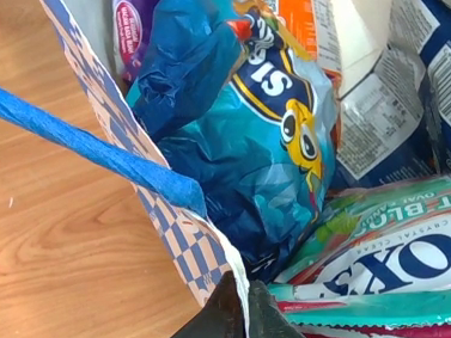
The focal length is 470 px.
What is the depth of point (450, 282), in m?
0.17
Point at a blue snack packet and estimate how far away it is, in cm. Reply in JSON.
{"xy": [255, 143], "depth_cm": 20.6}
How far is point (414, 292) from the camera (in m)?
0.17
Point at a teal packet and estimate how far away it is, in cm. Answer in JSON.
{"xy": [440, 250], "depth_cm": 17.9}
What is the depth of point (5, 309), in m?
0.29
